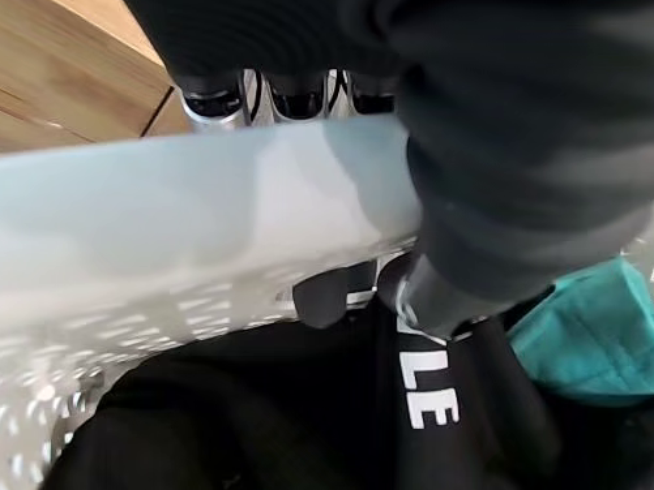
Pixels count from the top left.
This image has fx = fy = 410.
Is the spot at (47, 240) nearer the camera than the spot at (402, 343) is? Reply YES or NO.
YES
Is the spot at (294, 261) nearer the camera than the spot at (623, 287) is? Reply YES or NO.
YES
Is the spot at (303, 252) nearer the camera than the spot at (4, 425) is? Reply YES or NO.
YES
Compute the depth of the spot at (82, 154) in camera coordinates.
The depth is 6.3 centimeters.
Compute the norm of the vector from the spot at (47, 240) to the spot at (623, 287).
roughly 19.9 centimeters
